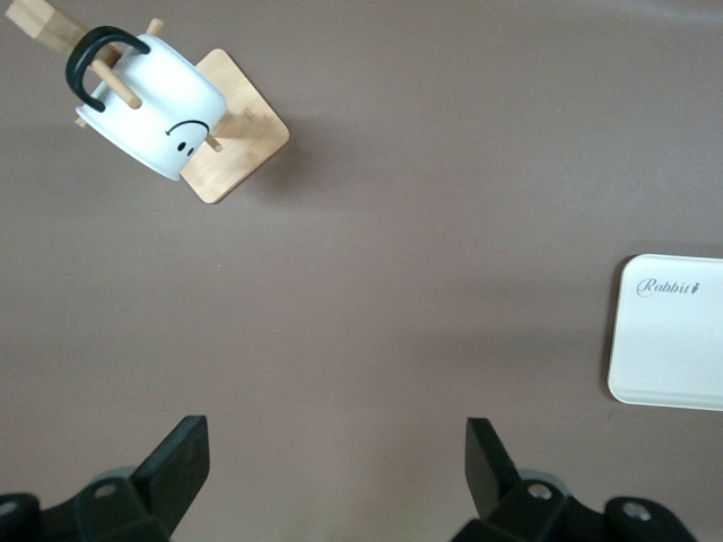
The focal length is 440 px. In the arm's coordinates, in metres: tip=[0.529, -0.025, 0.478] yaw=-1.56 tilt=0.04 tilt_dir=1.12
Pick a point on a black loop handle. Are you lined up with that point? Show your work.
Black loop handle: pixel (98, 36)
Going straight down, the gripper lands at: (371, 295)
Gap right in the picture ≈ -0.183 m
Gap up in the picture ≈ 0.225 m
Picture right, in the arm's axes = (cos(yaw), sin(yaw)) = (cos(-1.56), sin(-1.56)) = (0.011, -1.000)
Picture up, in the arm's axes = (-sin(yaw), cos(yaw)) = (1.000, 0.011)
Move = gap right × picture right + gap up × picture up = -0.183 × (0.011, -1.000) + 0.225 × (1.000, 0.011) = (0.223, 0.185) m
New position = tip + move = (0.529, -0.025) + (0.223, 0.185) = (0.752, 0.160) m
Distance to move = √(0.223² + 0.185²) = 0.290 m
Lined up (within 0.02 m)? 0.290 ≥ 0.02, so no
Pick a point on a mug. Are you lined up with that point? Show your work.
Mug: pixel (162, 132)
Going straight down, the gripper lands at: (371, 295)
Gap right in the picture ≈ -0.162 m
Gap up in the picture ≈ 0.169 m
Picture right, in the arm's axes = (cos(yaw), sin(yaw)) = (cos(-1.56), sin(-1.56)) = (0.011, -1.000)
Picture up, in the arm's axes = (-sin(yaw), cos(yaw)) = (1.000, 0.011)
Move = gap right × picture right + gap up × picture up = -0.162 × (0.011, -1.000) + 0.169 × (1.000, 0.011) = (0.167, 0.164) m
New position = tip + move = (0.529, -0.025) + (0.167, 0.164) = (0.696, 0.139) m
Distance to move = √(0.167² + 0.164²) = 0.234 m
Lined up (within 0.02 m)? 0.234 ≥ 0.02, so no
